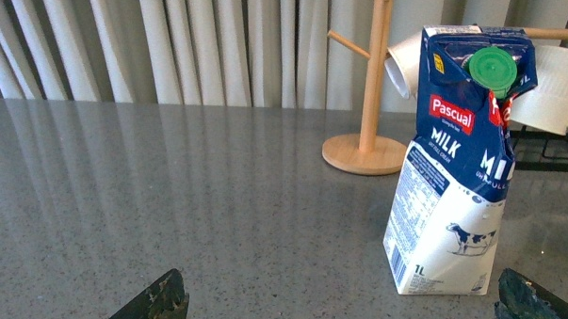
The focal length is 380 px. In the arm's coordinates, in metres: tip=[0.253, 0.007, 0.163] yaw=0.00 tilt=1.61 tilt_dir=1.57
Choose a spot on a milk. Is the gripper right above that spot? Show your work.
Milk: pixel (459, 167)
Where the gripper would land: below the picture
Error right in the picture ≈ 0.097 m
Error up in the picture ≈ 0.148 m
Picture right, in the arm's axes = (cos(yaw), sin(yaw)) = (cos(0.00), sin(0.00)) = (1.000, 0.000)
Picture up, in the arm's axes = (-sin(yaw), cos(yaw)) = (0.000, 1.000)
Move = error right × picture right + error up × picture up = 0.097 × (1.000, 0.000) + 0.148 × (0.000, 1.000) = (0.097, 0.148) m
Goal = tip + move = (0.253, 0.007) + (0.097, 0.148) = (0.350, 0.155) m
Length of the move = √(0.097² + 0.148²) = 0.177 m
Lined up (within 0.02 m)? 0.177 ≥ 0.02, so no
